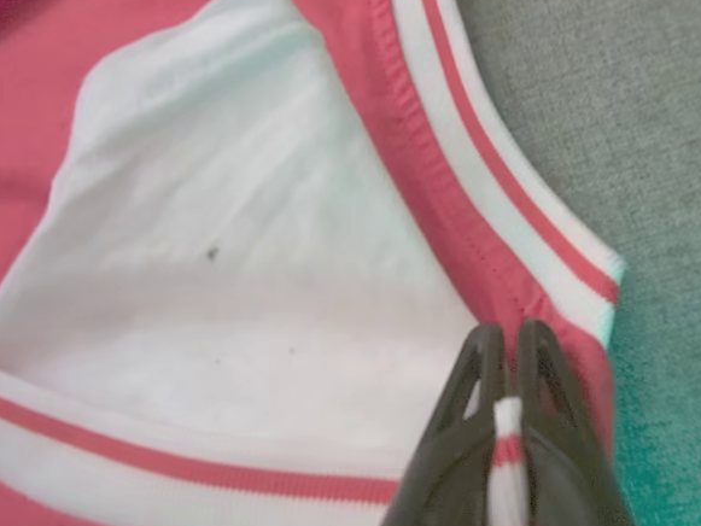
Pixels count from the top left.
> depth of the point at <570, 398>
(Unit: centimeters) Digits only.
7.6
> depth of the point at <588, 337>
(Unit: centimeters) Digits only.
9.7
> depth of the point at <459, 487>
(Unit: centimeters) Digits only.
6.9
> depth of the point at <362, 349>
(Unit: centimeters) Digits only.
11.3
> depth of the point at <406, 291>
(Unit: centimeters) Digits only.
10.8
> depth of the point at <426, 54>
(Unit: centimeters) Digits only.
13.4
